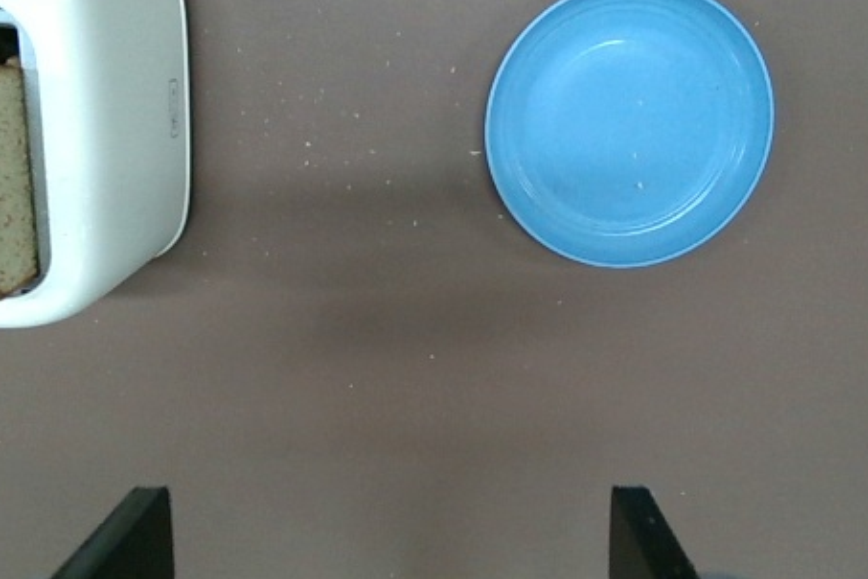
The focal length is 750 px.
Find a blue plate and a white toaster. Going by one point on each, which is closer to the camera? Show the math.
Blue plate: pixel (627, 123), depth ≈ 52.3 cm
White toaster: pixel (100, 79), depth ≈ 37.7 cm
Comparison: 37.7 < 52.3
Closer to the camera: white toaster
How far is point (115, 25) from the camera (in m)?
0.390
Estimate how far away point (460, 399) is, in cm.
58.3
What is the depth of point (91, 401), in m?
0.581
